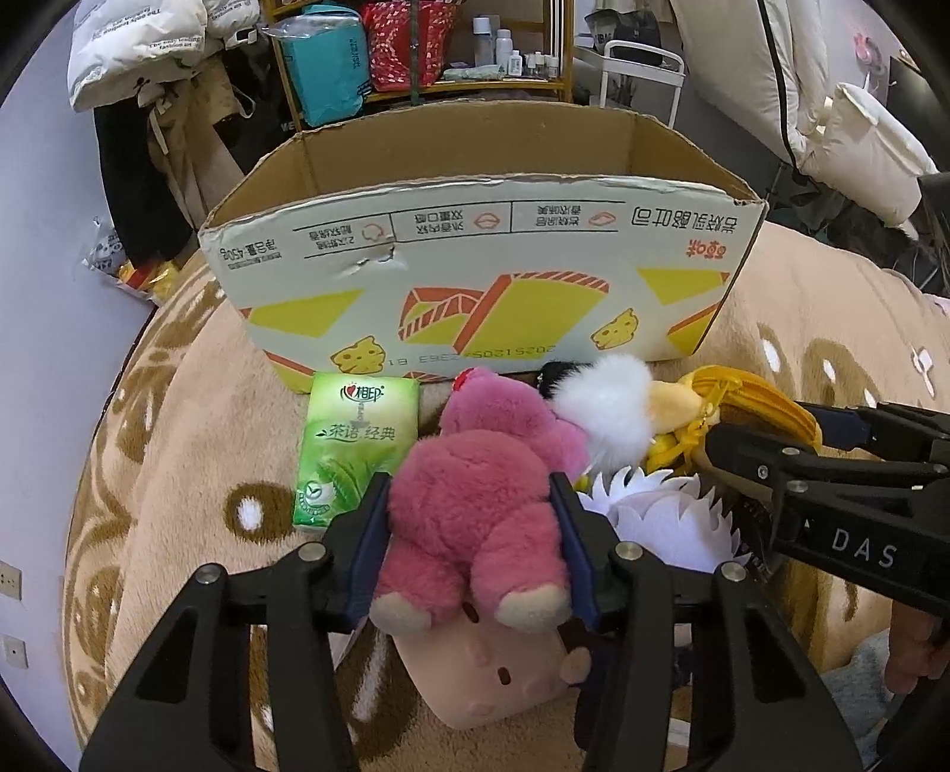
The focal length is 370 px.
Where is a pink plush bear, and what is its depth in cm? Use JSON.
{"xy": [475, 493], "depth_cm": 9.9}
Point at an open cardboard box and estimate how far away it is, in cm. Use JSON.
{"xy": [487, 260], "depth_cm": 13.8}
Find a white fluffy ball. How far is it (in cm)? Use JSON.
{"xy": [611, 404], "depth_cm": 14.7}
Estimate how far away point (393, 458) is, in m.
0.15
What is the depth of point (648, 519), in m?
0.12
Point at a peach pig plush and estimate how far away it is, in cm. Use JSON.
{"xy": [491, 670], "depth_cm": 9.2}
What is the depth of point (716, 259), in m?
0.14
